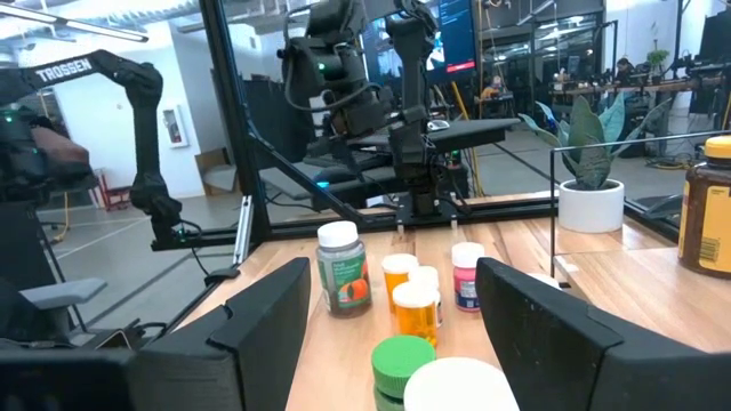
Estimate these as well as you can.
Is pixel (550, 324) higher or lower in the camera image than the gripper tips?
lower
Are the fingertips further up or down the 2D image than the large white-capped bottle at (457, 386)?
up
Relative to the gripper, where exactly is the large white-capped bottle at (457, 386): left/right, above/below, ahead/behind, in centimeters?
3 right, 9 down, 4 forward
